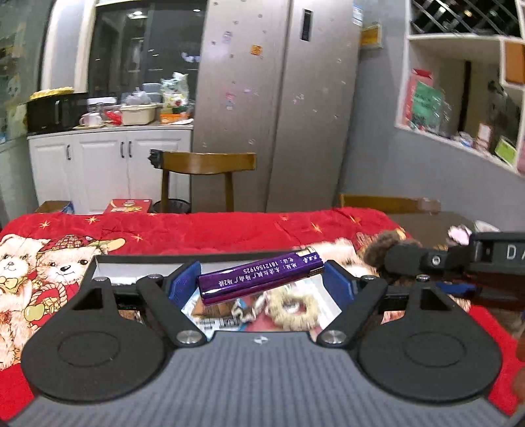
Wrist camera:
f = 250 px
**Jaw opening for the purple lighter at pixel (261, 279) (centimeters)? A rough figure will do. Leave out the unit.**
2

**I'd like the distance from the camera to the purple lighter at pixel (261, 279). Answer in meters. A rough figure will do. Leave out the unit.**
0.14

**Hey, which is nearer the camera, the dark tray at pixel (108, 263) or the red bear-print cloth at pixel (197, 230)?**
dark tray

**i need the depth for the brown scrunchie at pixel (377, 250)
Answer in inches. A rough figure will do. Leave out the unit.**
6

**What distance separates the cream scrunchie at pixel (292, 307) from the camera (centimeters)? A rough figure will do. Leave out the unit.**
30

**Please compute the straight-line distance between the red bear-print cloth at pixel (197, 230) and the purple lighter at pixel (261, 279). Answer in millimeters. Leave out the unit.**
334

